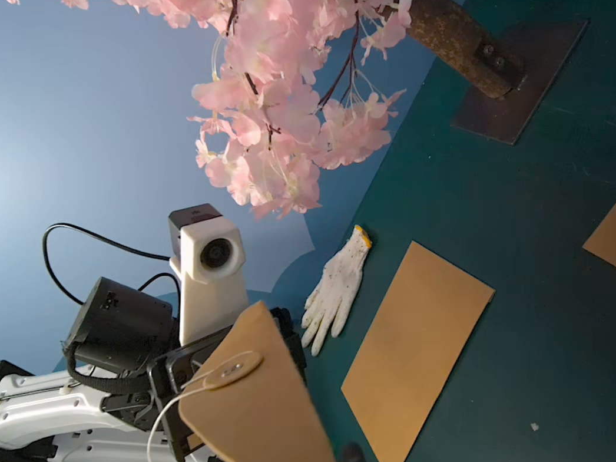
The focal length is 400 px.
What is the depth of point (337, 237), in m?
0.835
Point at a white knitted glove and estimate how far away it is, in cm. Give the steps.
Location: (333, 296)
Endpoints: (310, 343), (363, 230)
Apparent size = √((363 - 310)² + (343 - 230)²) = 125 px
Actual size ≈ 22.1 cm
Distance = focal length × actual size / apparent size = 400 × 22.1 / 125 = 70.7 cm
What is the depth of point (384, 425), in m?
0.493
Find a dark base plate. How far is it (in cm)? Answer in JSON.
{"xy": [486, 116], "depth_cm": 53.2}
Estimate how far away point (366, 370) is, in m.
0.567
